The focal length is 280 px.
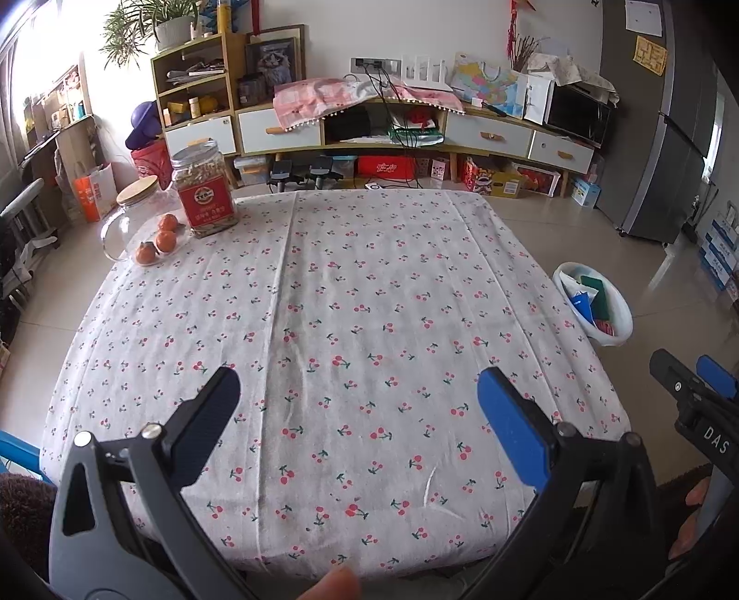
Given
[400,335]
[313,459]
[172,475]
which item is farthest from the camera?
[400,335]

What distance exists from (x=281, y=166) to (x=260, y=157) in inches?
5.11

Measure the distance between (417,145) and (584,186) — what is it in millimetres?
1129

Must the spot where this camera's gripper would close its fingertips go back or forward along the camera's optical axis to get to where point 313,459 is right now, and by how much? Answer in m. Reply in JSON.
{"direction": "forward", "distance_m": 0.080}

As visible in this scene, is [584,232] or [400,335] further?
[584,232]

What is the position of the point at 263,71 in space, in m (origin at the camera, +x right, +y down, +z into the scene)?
(-0.462, -1.073, 1.034)

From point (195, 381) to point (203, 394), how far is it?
21.7cm

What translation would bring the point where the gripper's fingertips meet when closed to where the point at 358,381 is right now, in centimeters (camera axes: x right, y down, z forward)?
(0.1, 5.4, 13.7)

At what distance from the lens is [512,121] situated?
3.356ft

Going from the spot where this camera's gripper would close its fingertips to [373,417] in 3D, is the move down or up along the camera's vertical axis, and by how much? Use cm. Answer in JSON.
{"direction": "down", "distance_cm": 8.1}

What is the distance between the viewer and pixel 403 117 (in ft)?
3.728

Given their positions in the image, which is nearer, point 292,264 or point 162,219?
point 292,264

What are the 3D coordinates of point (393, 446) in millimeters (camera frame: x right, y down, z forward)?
(31, 136, 220)

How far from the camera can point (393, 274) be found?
1.229 feet

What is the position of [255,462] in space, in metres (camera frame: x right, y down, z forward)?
(-0.088, 0.149, 0.202)

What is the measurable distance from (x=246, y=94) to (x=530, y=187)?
5.005 ft

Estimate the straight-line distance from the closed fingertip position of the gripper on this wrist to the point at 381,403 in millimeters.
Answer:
141

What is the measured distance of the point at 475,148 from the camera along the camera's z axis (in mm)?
1138

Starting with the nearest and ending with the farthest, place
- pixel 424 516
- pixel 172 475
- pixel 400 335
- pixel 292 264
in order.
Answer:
pixel 172 475 → pixel 424 516 → pixel 400 335 → pixel 292 264

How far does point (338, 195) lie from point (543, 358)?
17.16 inches

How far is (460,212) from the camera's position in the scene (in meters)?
0.485

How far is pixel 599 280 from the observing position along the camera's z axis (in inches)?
15.37

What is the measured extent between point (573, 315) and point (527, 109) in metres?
1.339

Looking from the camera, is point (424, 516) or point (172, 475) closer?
point (172, 475)

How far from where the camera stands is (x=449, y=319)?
32.1 cm

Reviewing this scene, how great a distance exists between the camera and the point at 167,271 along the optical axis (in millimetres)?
375

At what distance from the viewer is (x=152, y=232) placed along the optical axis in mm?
399
